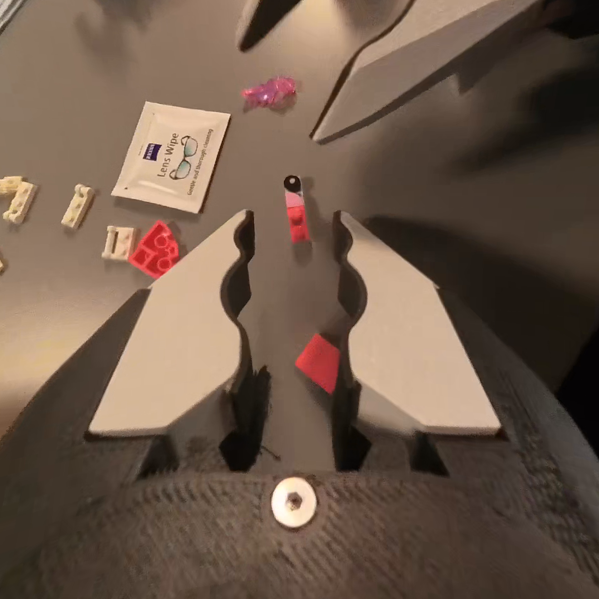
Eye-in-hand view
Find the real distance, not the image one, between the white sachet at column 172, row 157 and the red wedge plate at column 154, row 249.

Approximately 4.8 centimetres.

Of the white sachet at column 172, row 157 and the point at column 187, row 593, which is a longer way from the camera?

I'd go with the white sachet at column 172, row 157.

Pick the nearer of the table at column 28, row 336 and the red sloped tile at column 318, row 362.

The red sloped tile is nearer the lens.

